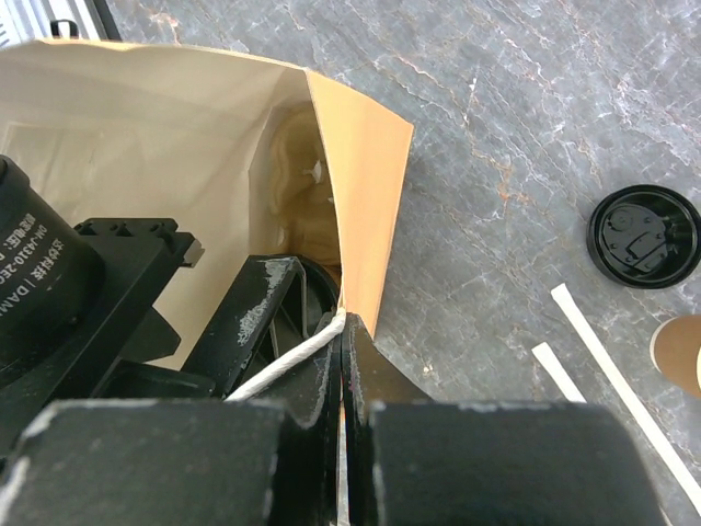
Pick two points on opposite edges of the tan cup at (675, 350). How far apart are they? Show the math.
Real size ≈ 5.6 cm
Opposite edges: (675, 318), (675, 384)
Size in the image = 384 - 318 = 66 px
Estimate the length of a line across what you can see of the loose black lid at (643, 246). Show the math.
Real size ≈ 8.9 cm
Opposite edges: (643, 185), (643, 288)
Size in the image = 288 - 185 = 103 px
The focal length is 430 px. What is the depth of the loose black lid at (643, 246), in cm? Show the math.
Depth = focal length × real size / size in the image = 430 × 8.9 / 103 = 37.2 cm
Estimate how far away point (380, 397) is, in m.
0.079
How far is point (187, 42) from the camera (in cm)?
46.7
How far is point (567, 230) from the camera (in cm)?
40.2
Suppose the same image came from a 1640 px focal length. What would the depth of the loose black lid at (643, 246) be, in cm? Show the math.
Depth = focal length × real size / size in the image = 1640 × 8.9 / 103 = 141.7 cm
